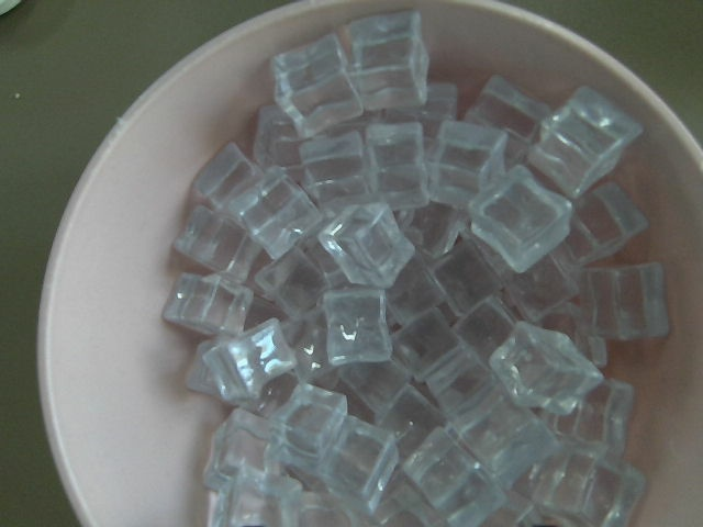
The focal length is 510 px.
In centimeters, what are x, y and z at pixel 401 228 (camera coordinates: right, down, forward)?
(1.7, -1.2, 17.7)

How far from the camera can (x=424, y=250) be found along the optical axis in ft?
0.578

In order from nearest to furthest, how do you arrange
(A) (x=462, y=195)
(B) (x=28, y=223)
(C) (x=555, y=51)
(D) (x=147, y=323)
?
(C) (x=555, y=51)
(A) (x=462, y=195)
(D) (x=147, y=323)
(B) (x=28, y=223)

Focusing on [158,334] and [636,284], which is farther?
[158,334]

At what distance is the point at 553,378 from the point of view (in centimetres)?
16.5

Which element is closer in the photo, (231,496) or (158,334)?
(231,496)

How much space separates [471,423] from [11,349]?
223mm

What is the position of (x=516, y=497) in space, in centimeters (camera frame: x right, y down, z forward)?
(5.3, 7.6, 16.3)

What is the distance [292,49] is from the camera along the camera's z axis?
0.532 feet

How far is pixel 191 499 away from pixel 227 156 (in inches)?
4.77

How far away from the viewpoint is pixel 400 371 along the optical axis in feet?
0.592

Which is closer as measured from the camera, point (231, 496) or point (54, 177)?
point (231, 496)

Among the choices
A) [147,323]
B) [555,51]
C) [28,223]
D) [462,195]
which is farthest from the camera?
[28,223]

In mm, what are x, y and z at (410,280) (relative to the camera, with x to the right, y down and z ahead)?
(20, 6, 178)

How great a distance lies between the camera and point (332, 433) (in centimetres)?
18.0

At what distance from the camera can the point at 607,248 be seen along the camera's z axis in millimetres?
164

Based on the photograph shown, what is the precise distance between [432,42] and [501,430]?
12.7 centimetres

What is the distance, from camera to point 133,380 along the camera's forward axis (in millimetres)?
177

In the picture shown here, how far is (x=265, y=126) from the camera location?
0.179m

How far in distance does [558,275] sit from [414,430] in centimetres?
7.2

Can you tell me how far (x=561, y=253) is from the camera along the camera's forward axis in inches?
6.50

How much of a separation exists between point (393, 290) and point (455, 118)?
0.204 ft

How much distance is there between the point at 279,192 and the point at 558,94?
9.7cm
